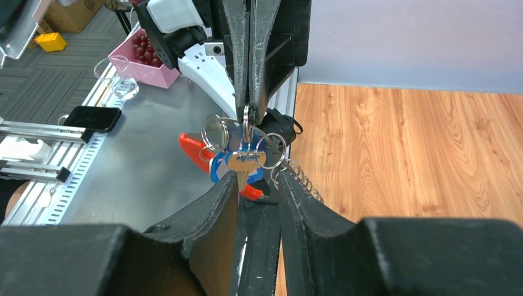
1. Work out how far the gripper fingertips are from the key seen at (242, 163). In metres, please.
0.013 m.
